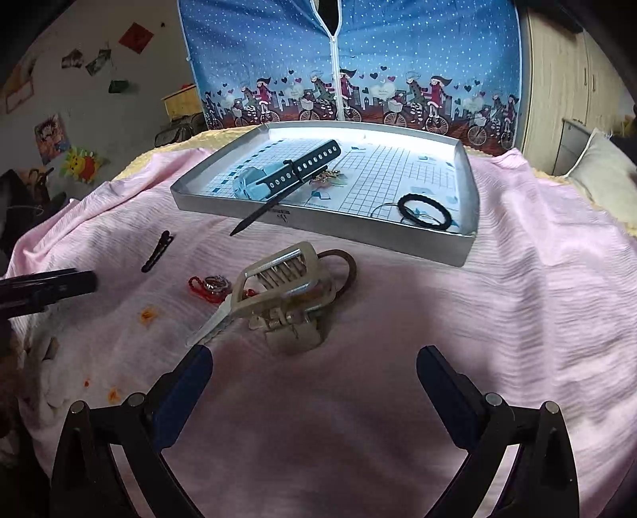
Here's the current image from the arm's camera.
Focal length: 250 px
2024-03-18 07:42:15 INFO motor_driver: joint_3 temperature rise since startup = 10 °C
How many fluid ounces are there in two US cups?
There are 16 US fluid ounces in two US cups.
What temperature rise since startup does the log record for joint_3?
The log records a temperature rise of 10 °C for joint_3.
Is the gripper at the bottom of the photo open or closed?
The gripper is open, with its two jaws spread well apart.
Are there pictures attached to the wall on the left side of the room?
Yes, there are.
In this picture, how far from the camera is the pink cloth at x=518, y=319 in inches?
4.9
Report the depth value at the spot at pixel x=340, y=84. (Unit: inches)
28.9
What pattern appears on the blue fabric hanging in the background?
It is printed with cartoon figures, bicycles, hearts and small white dots.
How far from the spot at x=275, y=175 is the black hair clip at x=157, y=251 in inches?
6.1
